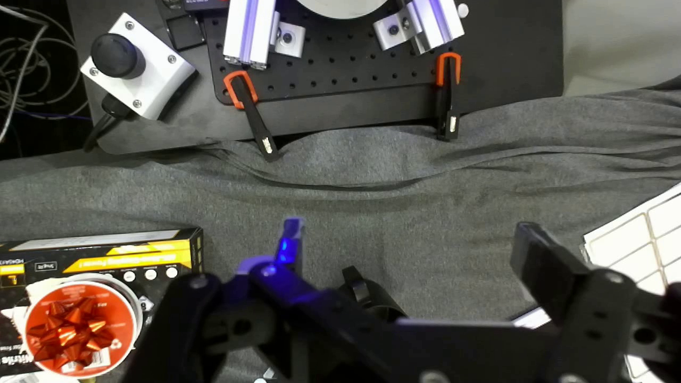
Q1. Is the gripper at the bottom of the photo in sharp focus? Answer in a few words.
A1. No, it's somewhat blurry.

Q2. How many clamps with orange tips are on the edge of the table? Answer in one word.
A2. Two

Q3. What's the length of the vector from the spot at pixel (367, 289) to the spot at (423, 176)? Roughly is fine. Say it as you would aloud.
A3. one hundred fifty-seven millimetres

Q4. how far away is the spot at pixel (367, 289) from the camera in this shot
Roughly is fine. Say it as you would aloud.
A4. four hundred twenty-six millimetres

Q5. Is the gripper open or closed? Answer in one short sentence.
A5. The gripper is open.

